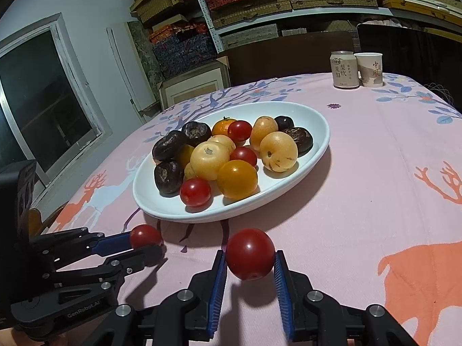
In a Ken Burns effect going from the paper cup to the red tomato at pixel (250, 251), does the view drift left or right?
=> left
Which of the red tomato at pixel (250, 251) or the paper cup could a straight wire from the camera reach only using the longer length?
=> the paper cup
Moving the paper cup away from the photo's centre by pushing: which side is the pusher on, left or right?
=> left
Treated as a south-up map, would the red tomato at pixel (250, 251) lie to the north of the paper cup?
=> yes
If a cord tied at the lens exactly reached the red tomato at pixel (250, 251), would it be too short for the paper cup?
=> yes
